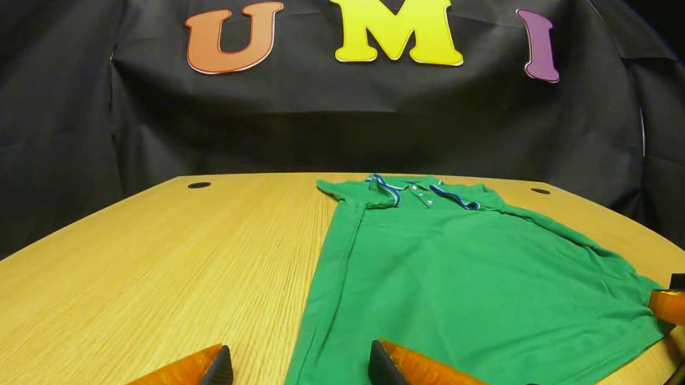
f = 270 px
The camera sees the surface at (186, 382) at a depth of 2.8 inches.
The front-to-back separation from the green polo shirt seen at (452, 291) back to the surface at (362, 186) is 12.6 inches.
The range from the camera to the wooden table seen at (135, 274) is 7.3 inches.
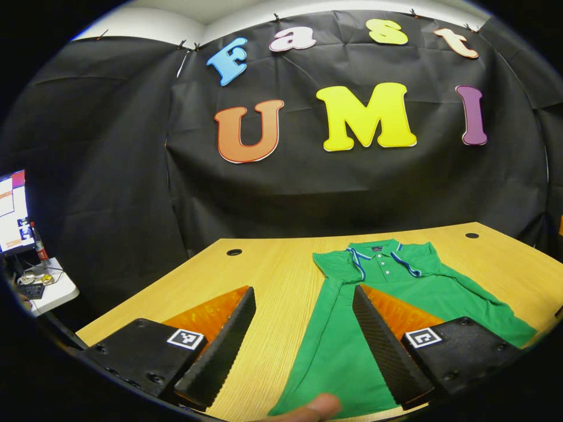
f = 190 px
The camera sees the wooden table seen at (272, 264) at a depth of 20.6 inches.
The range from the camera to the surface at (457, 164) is 17.5 inches.
